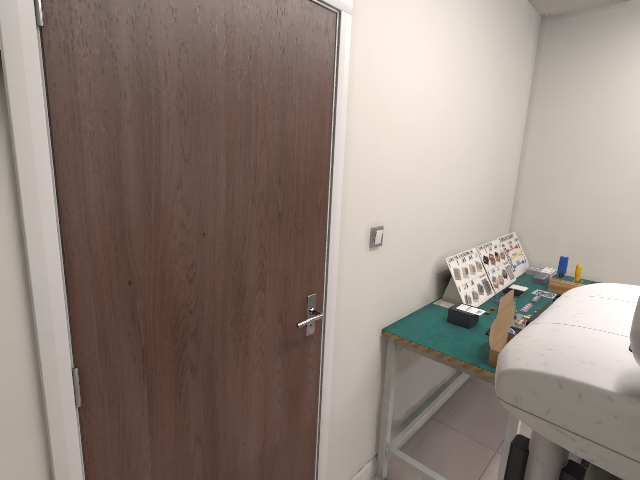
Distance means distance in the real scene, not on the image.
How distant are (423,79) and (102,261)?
1.431 meters

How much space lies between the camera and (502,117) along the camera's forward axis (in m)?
2.420

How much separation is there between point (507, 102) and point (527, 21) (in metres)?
0.555

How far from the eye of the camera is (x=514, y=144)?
106.21 inches

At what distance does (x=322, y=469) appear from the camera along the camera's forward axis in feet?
5.021

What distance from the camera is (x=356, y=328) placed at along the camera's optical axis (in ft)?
5.129

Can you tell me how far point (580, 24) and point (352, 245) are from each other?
2.432 meters

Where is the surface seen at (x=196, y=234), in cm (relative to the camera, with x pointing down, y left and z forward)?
(-1.4, 31.0, 94.2)

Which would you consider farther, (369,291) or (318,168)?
(369,291)

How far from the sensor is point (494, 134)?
236.5cm

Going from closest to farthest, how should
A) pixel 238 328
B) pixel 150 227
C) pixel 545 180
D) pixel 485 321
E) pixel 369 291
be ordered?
pixel 150 227 < pixel 238 328 < pixel 369 291 < pixel 485 321 < pixel 545 180

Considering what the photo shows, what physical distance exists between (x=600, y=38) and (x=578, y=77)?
245 millimetres

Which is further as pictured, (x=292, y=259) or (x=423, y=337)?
(x=423, y=337)

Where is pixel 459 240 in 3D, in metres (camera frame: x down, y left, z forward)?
(0.003, -0.833, 2.237)

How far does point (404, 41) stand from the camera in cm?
146.4

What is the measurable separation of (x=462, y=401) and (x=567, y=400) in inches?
95.28

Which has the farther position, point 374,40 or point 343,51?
point 374,40

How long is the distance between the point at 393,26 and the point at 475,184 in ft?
3.921

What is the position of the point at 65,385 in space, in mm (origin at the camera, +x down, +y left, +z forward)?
(297, 520, 765)

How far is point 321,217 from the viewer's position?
1283mm

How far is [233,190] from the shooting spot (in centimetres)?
100.1

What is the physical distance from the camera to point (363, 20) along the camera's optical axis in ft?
4.152

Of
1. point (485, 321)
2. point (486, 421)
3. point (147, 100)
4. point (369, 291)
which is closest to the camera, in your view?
point (147, 100)
